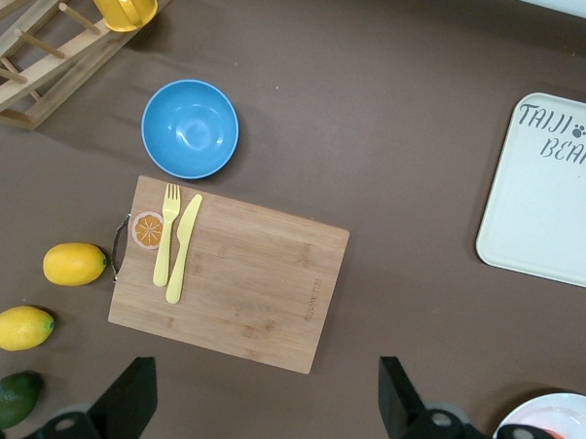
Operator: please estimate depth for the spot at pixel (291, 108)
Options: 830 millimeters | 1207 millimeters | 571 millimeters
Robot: 571 millimeters
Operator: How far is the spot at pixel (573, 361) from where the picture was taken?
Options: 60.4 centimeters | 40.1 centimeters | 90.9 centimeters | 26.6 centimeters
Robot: 60.4 centimeters
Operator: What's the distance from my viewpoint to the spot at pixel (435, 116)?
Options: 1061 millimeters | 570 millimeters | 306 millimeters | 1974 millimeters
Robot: 570 millimeters
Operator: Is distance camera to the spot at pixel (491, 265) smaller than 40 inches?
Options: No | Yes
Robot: Yes
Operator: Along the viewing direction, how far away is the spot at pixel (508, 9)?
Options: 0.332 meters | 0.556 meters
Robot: 0.556 meters
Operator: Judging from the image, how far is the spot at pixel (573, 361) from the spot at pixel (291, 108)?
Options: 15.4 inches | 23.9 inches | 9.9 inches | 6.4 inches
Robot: 23.9 inches
